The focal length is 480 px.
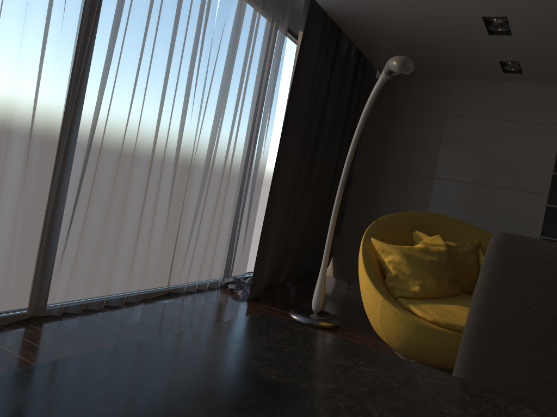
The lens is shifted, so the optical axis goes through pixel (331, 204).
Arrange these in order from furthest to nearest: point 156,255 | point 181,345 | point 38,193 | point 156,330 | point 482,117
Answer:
point 482,117
point 156,255
point 156,330
point 38,193
point 181,345

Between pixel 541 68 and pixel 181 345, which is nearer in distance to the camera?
pixel 181 345

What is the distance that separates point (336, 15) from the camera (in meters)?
4.07

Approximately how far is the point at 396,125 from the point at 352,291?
1.99 m

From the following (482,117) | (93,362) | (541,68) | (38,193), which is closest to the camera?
(93,362)

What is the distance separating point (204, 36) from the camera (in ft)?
11.1

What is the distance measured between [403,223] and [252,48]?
1.93m

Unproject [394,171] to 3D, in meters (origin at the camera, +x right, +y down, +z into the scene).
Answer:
(0.73, -0.37, 5.54)

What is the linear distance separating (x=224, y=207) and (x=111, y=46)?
175 cm

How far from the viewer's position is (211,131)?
145 inches

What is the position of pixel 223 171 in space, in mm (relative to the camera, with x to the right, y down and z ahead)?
(-877, -264, 3894)

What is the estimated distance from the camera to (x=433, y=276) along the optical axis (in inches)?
125

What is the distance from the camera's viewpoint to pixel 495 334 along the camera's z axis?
0.97 m

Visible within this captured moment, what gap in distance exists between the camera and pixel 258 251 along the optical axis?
13.0ft

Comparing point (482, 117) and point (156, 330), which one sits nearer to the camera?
point (156, 330)

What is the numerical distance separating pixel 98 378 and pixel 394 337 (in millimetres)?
2620

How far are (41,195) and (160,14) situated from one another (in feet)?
4.54

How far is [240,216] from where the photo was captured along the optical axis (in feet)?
14.4

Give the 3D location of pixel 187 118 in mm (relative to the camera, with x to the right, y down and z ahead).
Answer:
(-1026, -611, 3431)

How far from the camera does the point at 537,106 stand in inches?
190

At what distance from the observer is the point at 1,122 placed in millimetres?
2234

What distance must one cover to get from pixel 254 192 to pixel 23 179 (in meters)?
2.28

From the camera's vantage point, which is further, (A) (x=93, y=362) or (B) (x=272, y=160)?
(B) (x=272, y=160)
